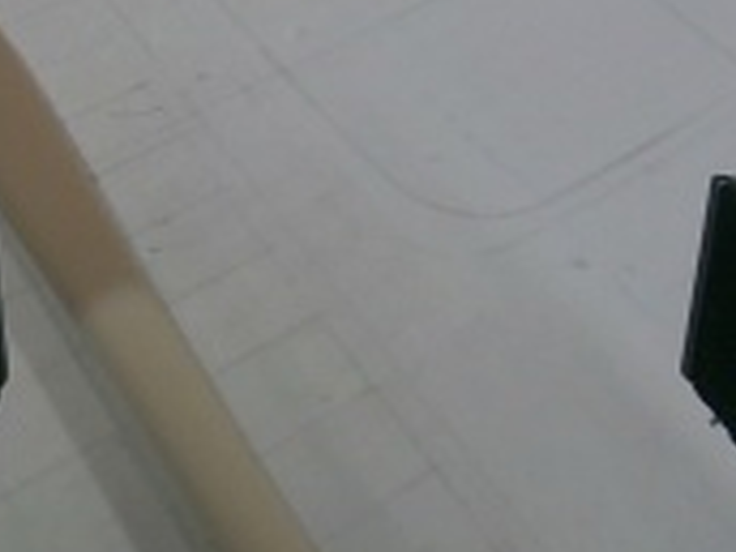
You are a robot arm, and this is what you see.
**Question:** depth from camera for point <686, 207>
Report lengths in inches.
**Answer:** 8.8 inches

**Question:** how far away is point <250, 276> from the camera in this shot
Report lengths in inches.
**Answer:** 8.0 inches

**Question:** How far would I have to move to get from point <190, 147> to point <601, 391> in a straight line, in inches?
**Answer:** 4.2 inches

**Question:** So how far away from us is point <327, 442> in this picture, in inches?
**Answer:** 7.3 inches

**Question:** Depth of point <301, 395> from the viewer, in inches?
**Answer:** 7.4 inches

